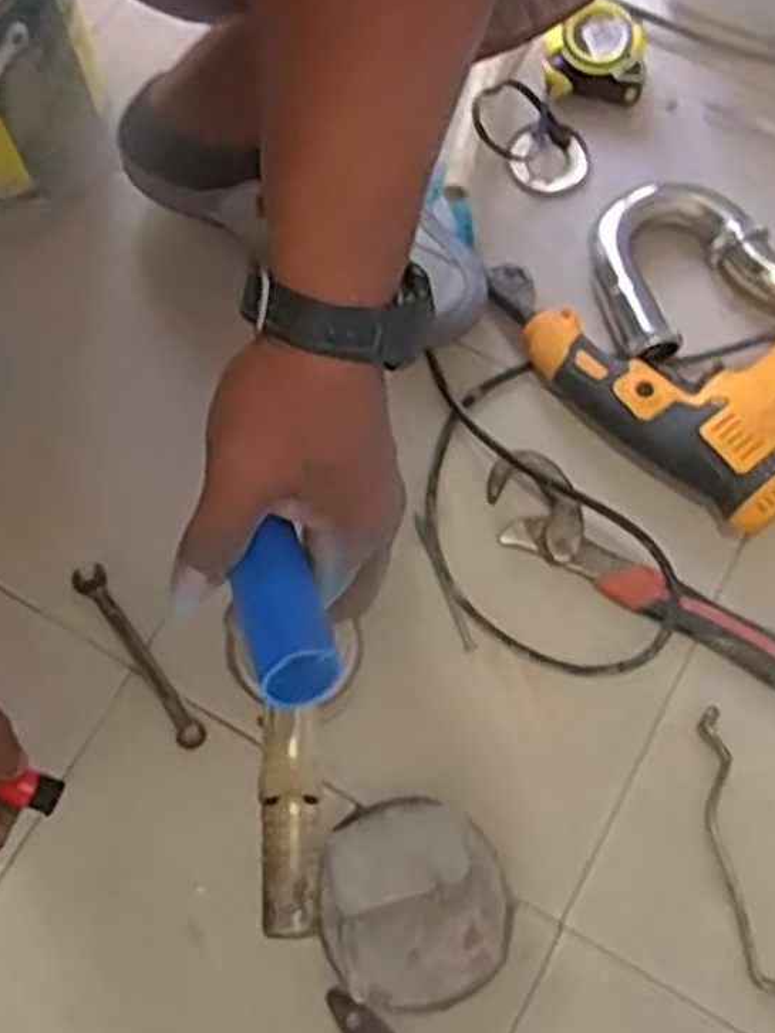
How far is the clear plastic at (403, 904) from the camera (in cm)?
61.6
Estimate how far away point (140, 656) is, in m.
0.68
